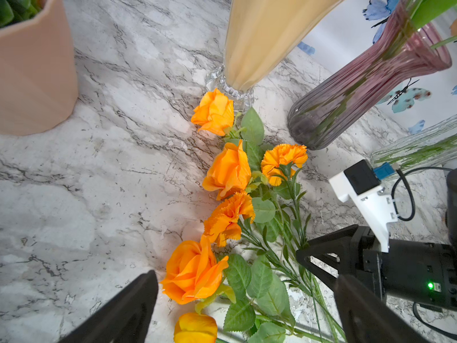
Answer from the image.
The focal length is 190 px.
A person facing toward the camera: which side of the purple vase is the potted succulent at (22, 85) on for them, left or right?
Answer: Right
Which vertical rule-of-thirds line is the purple vase nearer to: right or left?
Answer: Right
If this photo were flipped top-to-bottom, would the orange marigold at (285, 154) appear to the right or left of the potted succulent?
Answer: Right
Would the orange marigold need a longer hook than the potted succulent to pull it in to the camera?
Answer: Yes
